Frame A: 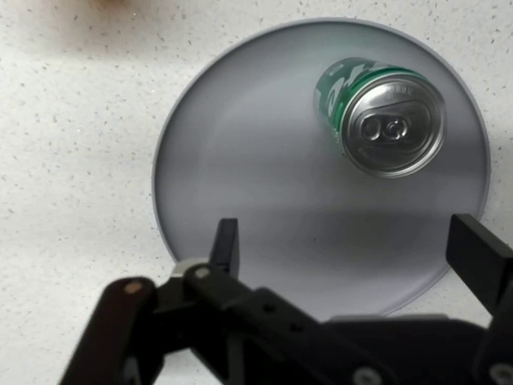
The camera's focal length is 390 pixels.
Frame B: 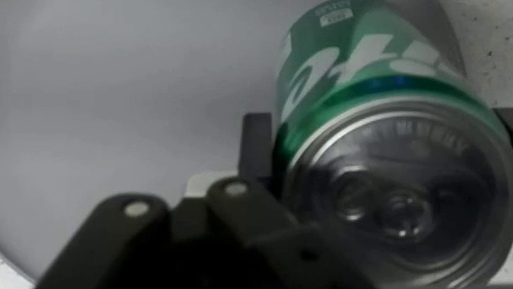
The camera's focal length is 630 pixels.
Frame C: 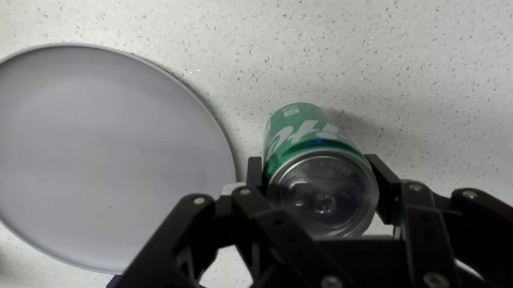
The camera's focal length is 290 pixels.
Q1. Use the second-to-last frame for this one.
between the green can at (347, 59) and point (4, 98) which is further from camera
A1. Point (4, 98).

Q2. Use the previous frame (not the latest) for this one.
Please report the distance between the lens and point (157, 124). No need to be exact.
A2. 326 mm.

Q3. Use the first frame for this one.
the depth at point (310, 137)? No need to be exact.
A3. 301 mm.

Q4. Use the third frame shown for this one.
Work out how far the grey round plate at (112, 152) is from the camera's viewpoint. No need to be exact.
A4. 295 mm.

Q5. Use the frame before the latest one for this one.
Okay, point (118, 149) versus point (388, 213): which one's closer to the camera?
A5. Point (388, 213).

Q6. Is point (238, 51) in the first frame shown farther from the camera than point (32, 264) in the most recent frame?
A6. Nope.

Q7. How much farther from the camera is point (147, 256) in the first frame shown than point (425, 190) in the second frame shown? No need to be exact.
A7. 204 mm.

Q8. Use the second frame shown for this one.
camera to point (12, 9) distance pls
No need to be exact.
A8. 289 mm.

